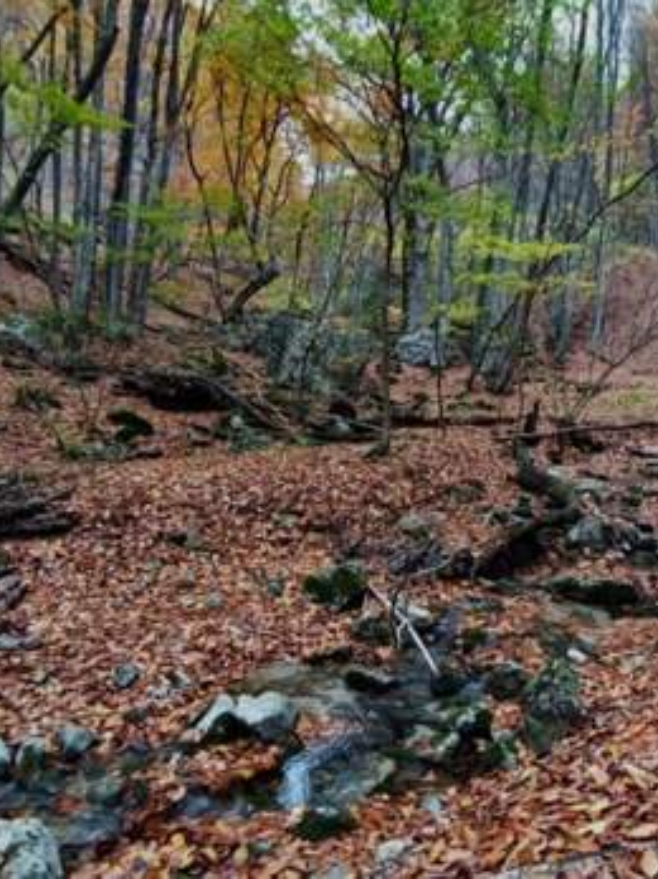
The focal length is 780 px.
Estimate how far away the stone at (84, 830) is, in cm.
382.2
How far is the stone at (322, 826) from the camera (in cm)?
370.6
